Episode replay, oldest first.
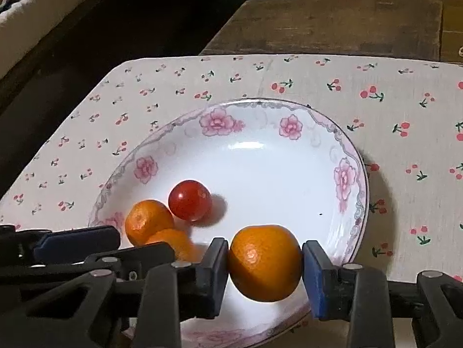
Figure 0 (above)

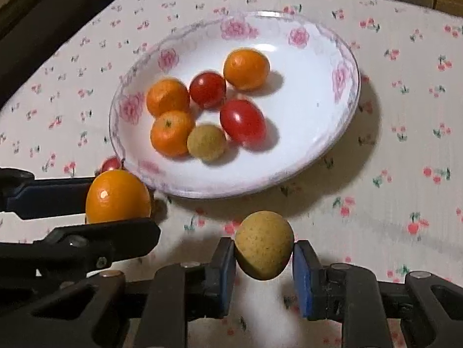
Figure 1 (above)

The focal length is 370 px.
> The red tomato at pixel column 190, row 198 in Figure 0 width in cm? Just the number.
2.9
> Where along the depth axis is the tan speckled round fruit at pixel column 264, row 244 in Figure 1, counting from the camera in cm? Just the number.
14.0
